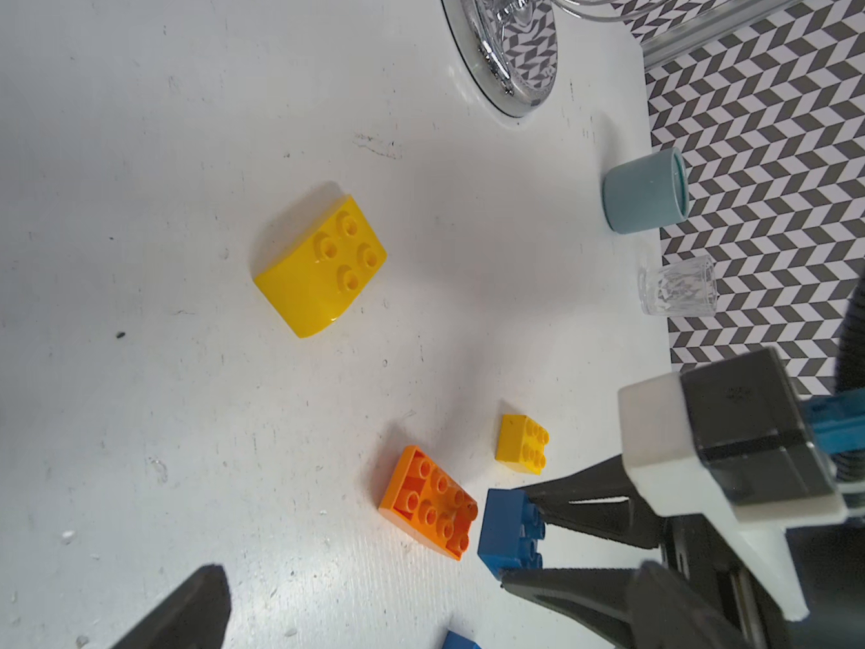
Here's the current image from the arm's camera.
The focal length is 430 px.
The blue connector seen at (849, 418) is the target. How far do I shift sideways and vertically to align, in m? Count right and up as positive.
[+0.118, +0.016]
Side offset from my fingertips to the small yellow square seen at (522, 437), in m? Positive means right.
+0.083
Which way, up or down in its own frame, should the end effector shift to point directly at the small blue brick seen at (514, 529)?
down
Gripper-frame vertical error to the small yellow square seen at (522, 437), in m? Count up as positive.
-0.112
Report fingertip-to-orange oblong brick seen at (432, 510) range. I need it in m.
0.138
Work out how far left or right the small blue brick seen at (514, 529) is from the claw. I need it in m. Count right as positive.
+0.055
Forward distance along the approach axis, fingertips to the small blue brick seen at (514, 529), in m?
0.086
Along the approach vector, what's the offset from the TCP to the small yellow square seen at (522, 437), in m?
0.172
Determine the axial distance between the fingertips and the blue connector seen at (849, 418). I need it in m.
0.029
